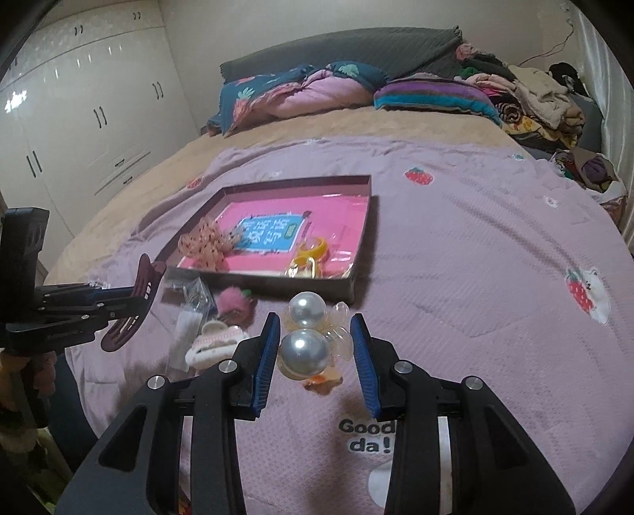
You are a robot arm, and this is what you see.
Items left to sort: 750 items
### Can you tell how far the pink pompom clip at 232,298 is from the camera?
Close to 24.1 centimeters.

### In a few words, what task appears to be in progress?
Sorting small hair accessories

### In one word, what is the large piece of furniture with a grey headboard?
Bed

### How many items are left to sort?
There are 750 items left to sort.

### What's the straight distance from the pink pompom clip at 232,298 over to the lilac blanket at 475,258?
They're about 28.1 centimeters apart.

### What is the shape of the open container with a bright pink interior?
The open container is rectangular.

